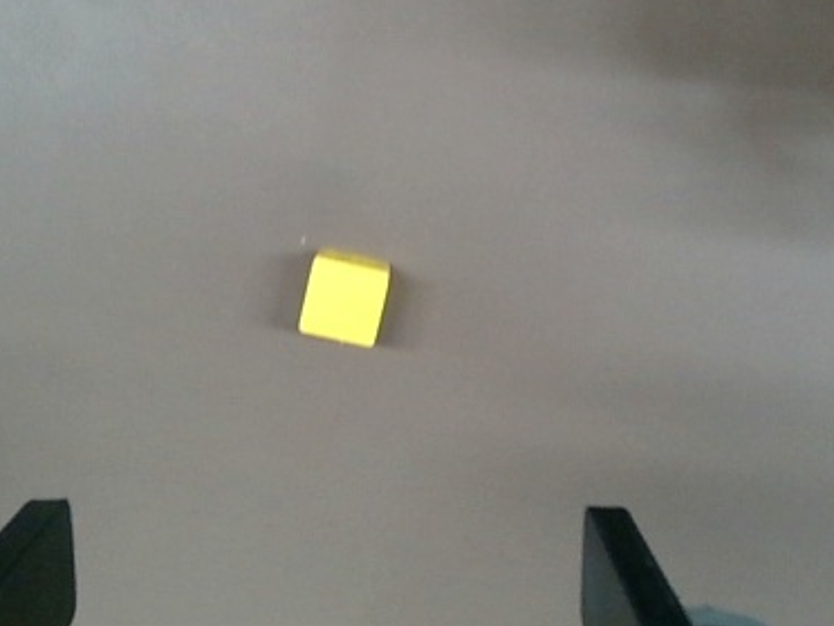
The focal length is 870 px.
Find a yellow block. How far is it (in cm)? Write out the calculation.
Position in the image: (344, 301)
Endpoints: (308, 289), (385, 306)
Size in the image = sqrt((385 - 308)^2 + (306 - 289)^2) = 79 px
Real size: about 4.9 cm
Distance = focal length * real size / size in the image = 870 * 4.9 / 79 = 54.0 cm
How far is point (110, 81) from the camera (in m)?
0.59
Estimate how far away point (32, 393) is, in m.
0.61
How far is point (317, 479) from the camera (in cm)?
61.2
